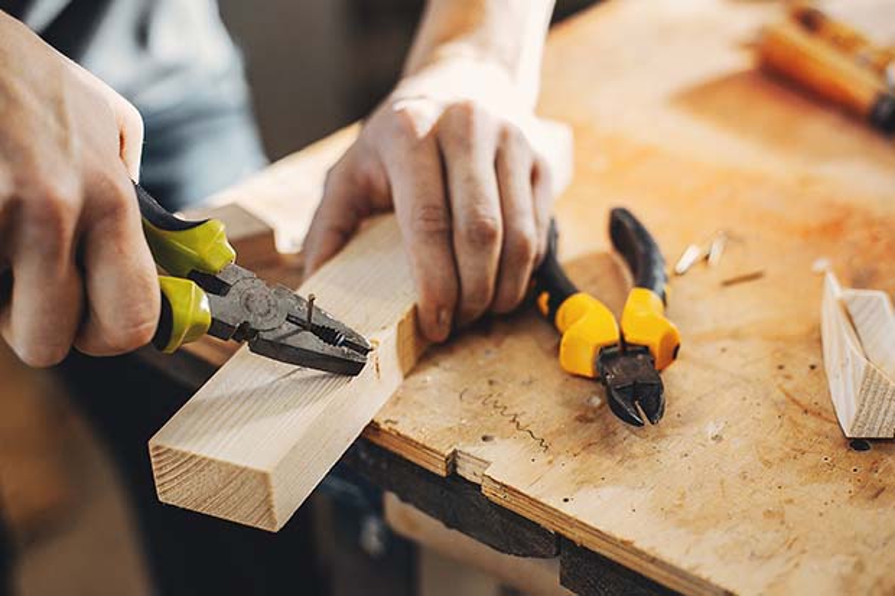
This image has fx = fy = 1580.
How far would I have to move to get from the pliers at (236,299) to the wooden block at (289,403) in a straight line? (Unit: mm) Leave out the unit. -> 45
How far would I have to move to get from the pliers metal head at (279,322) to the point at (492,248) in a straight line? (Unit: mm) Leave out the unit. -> 106
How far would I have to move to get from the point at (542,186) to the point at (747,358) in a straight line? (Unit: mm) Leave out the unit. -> 118
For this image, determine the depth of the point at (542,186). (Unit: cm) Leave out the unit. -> 70.2
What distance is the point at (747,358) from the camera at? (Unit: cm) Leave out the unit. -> 67.1
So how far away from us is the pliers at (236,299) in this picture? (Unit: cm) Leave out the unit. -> 60.2
